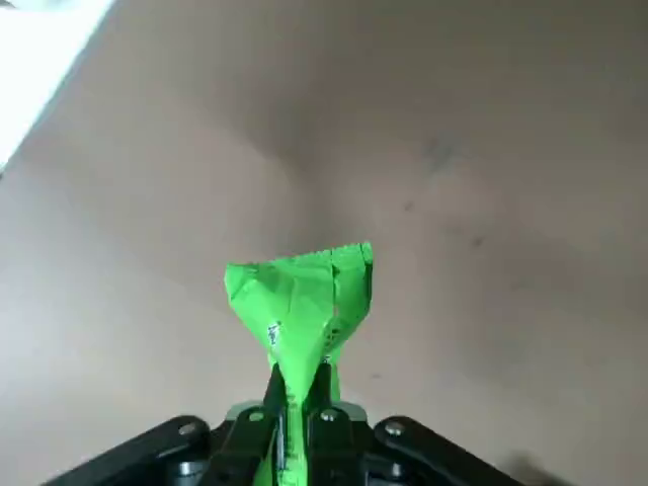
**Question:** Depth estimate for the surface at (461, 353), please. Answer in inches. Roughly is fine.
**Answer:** 11 inches.

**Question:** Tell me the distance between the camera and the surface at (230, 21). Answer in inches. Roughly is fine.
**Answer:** 11 inches.

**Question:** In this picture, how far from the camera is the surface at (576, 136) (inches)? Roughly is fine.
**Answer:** 11 inches.

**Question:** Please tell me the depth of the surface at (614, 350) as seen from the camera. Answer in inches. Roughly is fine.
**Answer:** 11 inches.

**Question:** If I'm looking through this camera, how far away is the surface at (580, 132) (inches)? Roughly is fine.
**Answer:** 11 inches.

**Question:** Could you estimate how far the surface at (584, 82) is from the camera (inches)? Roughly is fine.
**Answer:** 11 inches.

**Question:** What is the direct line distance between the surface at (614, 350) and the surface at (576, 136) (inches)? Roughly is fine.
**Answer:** 6 inches.

